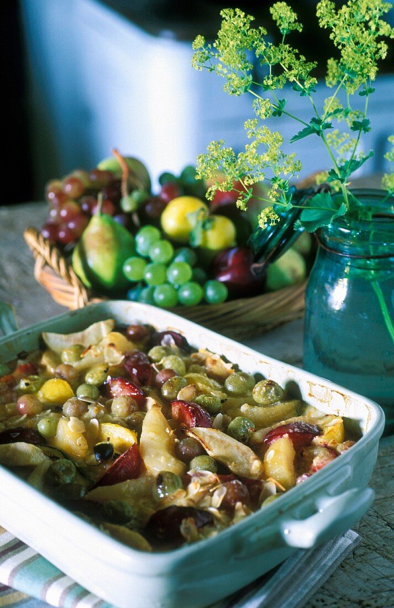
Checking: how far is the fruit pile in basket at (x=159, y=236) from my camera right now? 125.9 cm
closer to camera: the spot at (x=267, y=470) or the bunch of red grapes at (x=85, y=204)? the spot at (x=267, y=470)
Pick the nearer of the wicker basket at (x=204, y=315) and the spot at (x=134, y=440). the spot at (x=134, y=440)
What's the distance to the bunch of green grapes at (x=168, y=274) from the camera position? 121.6 cm
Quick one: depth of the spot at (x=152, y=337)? 109.5 cm
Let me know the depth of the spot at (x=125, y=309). 112.8 cm
